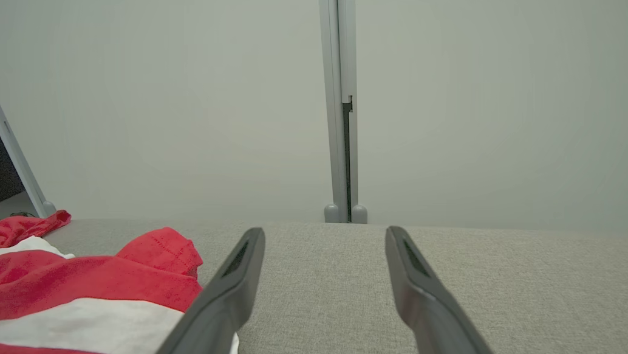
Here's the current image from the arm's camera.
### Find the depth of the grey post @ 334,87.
Seen from the camera, the grey post @ 334,87 lies at a depth of 672 mm.

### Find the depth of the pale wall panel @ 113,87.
Seen from the camera, the pale wall panel @ 113,87 lies at a depth of 770 mm.

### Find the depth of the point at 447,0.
Seen from the camera, the point at 447,0 lies at a depth of 560 mm.

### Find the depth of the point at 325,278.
Seen from the camera, the point at 325,278 lies at a depth of 307 mm.

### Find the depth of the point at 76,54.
Seen from the camera, the point at 76,54 lies at a depth of 751 mm.

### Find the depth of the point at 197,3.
Seen from the camera, the point at 197,3 lies at a depth of 655 mm.

